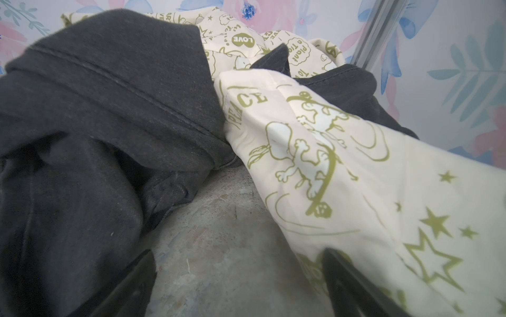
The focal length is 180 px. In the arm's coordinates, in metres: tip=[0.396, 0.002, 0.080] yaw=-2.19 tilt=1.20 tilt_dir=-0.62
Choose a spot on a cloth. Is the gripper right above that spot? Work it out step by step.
Cloth: pixel (361, 190)
Where the gripper would land: (238, 284)
Error right in the image ≈ 0.061 m
Error up in the image ≈ 0.021 m
Image right, in the arm's axes = (cos(yaw), sin(yaw)) = (cos(-2.19), sin(-2.19)) = (-0.580, -0.814)
Image up, in the arm's axes = (-sin(yaw), cos(yaw)) = (0.814, -0.580)
Move = error right × image right + error up × image up = 0.061 × (-0.580, -0.814) + 0.021 × (0.814, -0.580) = (-0.018, -0.062) m
Target = tip + move = (0.396, 0.002) + (-0.018, -0.062) = (0.378, -0.060) m
Distance to move = √((-0.018)² + (-0.062)²) = 0.065 m
Lined up (within 0.02 m)? 0.065 ≥ 0.02, so no
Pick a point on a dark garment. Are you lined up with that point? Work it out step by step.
Dark garment: pixel (113, 143)
Where the gripper would land: (238, 284)
Error right in the image ≈ -0.071 m
Error up in the image ≈ 0.049 m
Image right, in the arm's axes = (cos(yaw), sin(yaw)) = (cos(-2.19), sin(-2.19)) = (-0.580, -0.814)
Image up, in the arm's axes = (-sin(yaw), cos(yaw)) = (0.814, -0.580)
Move = error right × image right + error up × image up = -0.071 × (-0.580, -0.814) + 0.049 × (0.814, -0.580) = (0.081, 0.029) m
Target = tip + move = (0.396, 0.002) + (0.081, 0.029) = (0.477, 0.031) m
Distance to move = √(0.081² + 0.029²) = 0.086 m
Lined up (within 0.02 m)? 0.086 ≥ 0.02, so no
